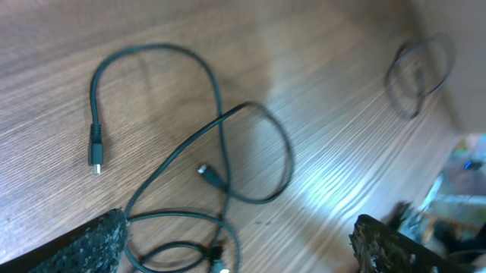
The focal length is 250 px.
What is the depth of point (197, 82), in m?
0.321
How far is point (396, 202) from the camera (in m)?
0.521
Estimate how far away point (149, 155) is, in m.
0.283
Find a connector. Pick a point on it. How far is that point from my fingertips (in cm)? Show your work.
Where the fingertips would meet: at (241, 224), depth: about 9.5 cm
Connector: at (95, 152), depth: about 24.1 cm
Ahead = object depth - fingertip depth = 24.1 - 9.5 = 14.6 cm
Right of the fingertips: about -14.5 cm
Down from the fingertips: about -1.8 cm
Total distance = sqrt(ahead^2 + right^2 + down^2) = sqrt(14.6^2 + (-14.5)^2 + (-1.8)^2) = 20.7 cm
